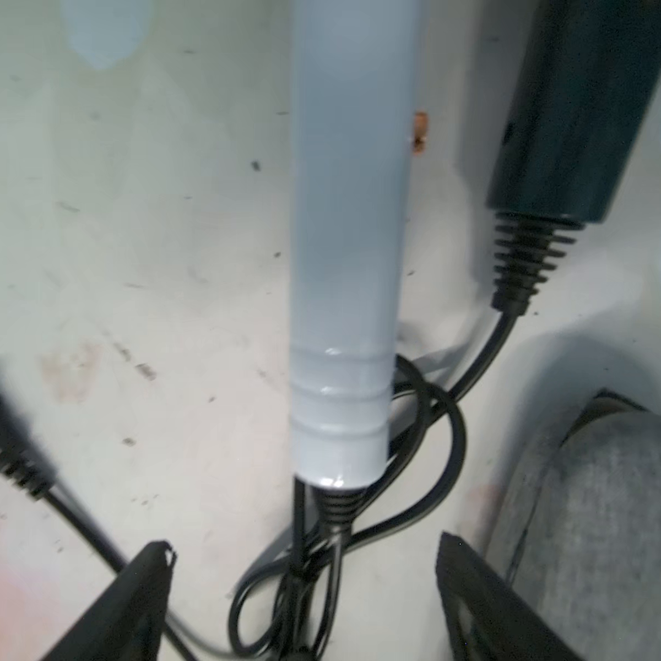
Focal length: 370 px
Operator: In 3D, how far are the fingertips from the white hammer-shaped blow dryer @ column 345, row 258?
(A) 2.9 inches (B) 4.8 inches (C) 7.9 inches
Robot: A
